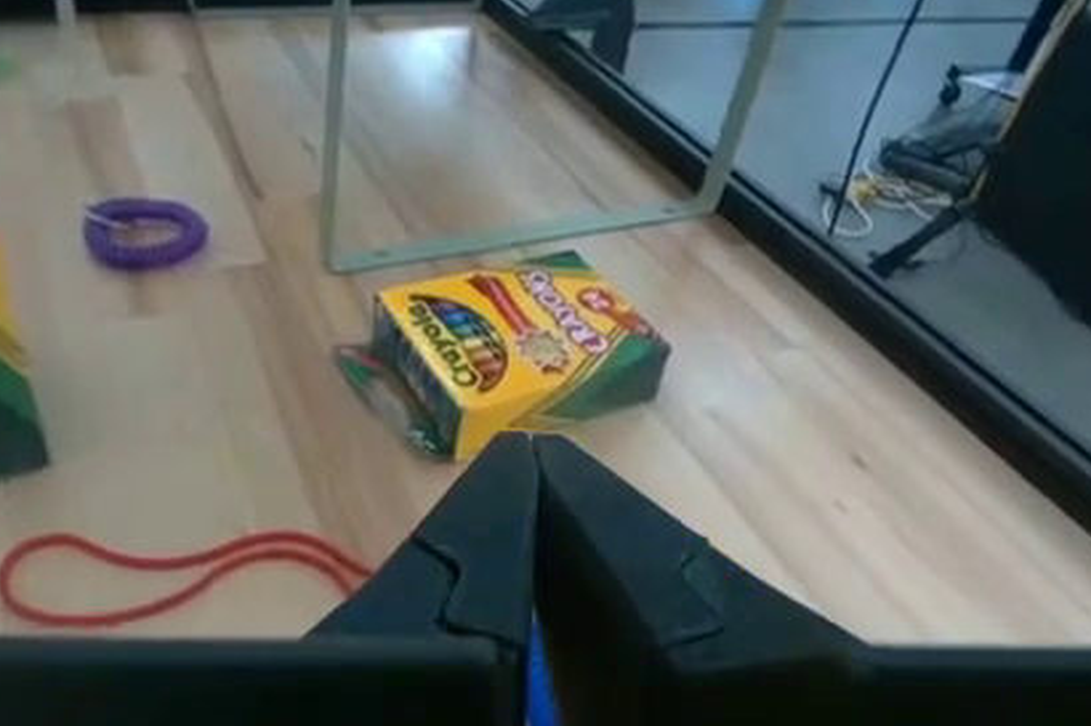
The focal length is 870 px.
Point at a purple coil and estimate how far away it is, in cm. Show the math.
Location: (115, 216)
Edge pixels: (83, 234), (206, 234)
Apparent size = 206 - 83 = 123 px
Actual size ≈ 5.3 cm
Distance = focal length × actual size / apparent size = 870 × 5.3 / 123 = 37.5 cm
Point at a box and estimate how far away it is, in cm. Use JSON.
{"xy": [517, 344], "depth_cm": 33.0}
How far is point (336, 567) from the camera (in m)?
0.273
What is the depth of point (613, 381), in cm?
33.3
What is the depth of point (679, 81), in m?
2.912
